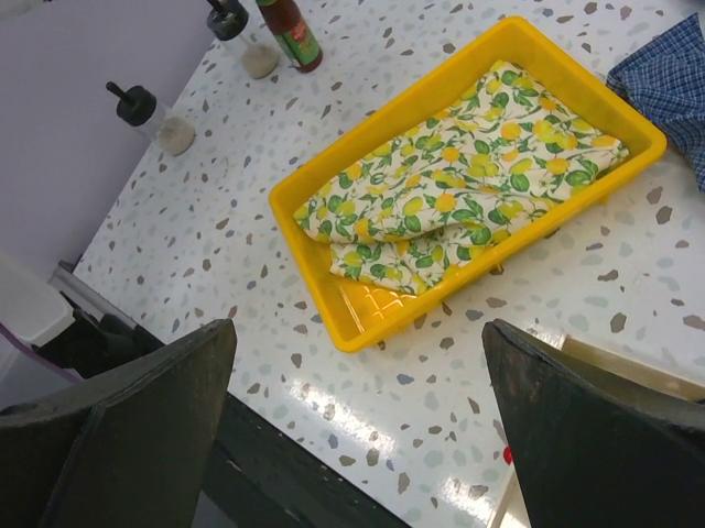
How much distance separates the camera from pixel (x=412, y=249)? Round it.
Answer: ~50 cm
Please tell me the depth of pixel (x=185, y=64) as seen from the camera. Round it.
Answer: ~83 cm
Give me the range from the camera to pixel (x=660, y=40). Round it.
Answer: ~46 cm
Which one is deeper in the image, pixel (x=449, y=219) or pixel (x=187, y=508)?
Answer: Pixel (x=449, y=219)
